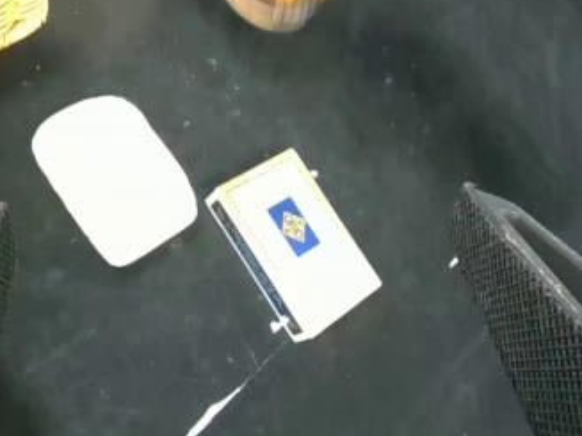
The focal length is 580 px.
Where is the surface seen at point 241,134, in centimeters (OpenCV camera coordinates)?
(-3.1, -5.1, 35.3)

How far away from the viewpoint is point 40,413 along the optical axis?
24.1 centimetres

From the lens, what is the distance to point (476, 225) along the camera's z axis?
0.378ft

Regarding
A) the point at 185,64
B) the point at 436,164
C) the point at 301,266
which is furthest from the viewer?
the point at 436,164

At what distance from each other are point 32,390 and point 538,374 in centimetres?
21.8

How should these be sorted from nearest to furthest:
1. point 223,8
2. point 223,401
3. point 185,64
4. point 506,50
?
point 223,401 → point 185,64 → point 223,8 → point 506,50

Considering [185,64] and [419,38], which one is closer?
[185,64]

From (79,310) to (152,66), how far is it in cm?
15.5

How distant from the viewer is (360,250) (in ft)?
1.210

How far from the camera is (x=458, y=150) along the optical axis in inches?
17.58

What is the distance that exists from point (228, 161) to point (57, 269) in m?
0.122

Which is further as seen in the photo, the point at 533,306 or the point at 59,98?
the point at 59,98

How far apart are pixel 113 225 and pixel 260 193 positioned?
0.087 meters

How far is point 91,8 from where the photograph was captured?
13.10 inches

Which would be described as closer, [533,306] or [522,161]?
[533,306]

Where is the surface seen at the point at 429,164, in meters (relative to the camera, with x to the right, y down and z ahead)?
(0.094, -0.037, 0.426)

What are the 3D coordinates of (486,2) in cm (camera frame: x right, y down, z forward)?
(16.3, -18.3, 53.0)

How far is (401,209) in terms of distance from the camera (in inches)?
15.67

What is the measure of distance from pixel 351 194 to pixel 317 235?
2.27 inches

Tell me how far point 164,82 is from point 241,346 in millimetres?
161

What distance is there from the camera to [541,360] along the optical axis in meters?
0.098

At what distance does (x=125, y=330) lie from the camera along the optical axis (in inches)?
10.82

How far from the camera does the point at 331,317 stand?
0.321m
